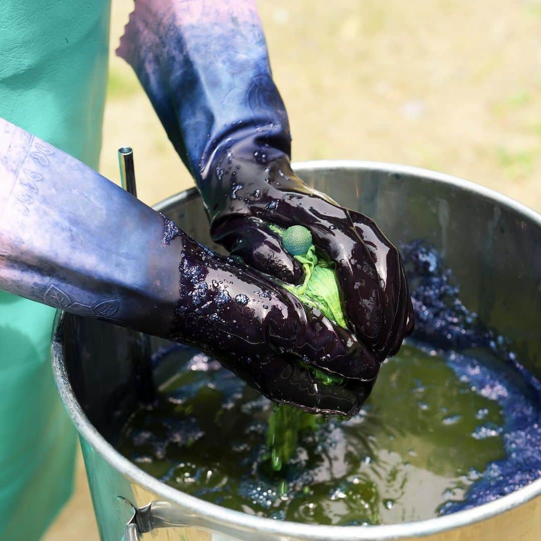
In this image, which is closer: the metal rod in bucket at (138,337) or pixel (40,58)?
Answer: pixel (40,58)
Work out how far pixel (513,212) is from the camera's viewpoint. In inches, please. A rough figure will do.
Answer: roughly 37 inches
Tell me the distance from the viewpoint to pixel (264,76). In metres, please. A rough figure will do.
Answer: roughly 0.89 metres
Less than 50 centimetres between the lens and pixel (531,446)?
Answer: no
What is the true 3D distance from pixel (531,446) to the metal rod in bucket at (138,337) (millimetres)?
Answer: roughly 341 millimetres
